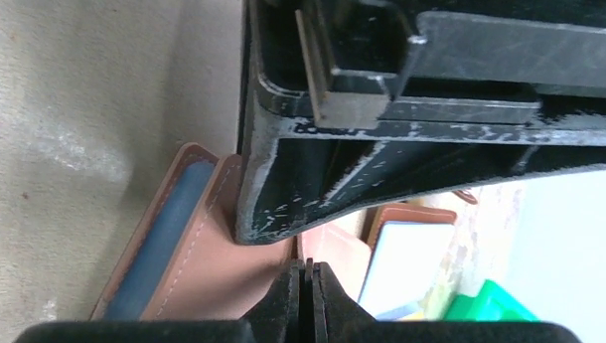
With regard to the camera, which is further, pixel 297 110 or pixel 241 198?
pixel 241 198

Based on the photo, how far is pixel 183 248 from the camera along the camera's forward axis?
12.5 centimetres

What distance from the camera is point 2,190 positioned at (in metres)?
0.11

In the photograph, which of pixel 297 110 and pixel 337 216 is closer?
pixel 297 110

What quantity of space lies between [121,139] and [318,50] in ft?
0.30

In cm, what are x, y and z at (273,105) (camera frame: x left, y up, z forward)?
(0.5, 1.0, 6.9)

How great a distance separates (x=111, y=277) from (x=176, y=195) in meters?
0.03

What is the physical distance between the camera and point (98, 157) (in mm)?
129

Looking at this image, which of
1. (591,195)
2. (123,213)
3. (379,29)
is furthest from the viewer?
(591,195)

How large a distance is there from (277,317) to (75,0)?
97 millimetres

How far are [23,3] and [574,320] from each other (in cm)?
60.1

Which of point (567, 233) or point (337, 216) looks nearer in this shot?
point (337, 216)

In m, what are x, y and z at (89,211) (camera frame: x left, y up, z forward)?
(0.064, -0.012, 0.130)

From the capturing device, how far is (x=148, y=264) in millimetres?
132

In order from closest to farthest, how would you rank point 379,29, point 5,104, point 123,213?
point 379,29 → point 5,104 → point 123,213

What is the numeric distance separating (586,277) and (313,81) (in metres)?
0.57

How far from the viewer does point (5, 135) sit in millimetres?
110

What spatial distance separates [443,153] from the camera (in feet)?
0.36

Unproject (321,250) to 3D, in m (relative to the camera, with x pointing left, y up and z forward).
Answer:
(-0.008, -0.032, 0.177)

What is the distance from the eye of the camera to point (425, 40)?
5.3cm

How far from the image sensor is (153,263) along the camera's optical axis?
131 mm

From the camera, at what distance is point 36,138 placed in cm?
11.5

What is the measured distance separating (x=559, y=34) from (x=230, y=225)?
0.10 m
